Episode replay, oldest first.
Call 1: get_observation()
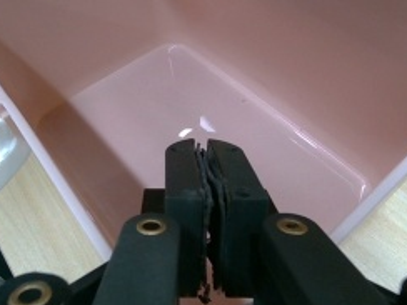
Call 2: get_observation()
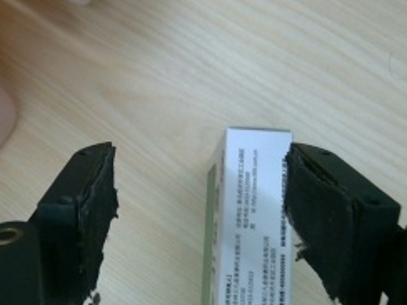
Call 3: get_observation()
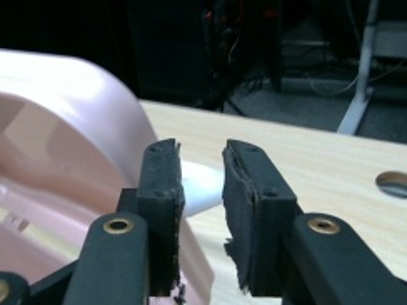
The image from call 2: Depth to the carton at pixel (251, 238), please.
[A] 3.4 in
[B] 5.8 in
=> B
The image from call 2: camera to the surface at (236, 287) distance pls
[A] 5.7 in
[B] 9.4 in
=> A
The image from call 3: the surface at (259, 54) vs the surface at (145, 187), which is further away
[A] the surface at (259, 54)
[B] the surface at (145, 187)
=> A
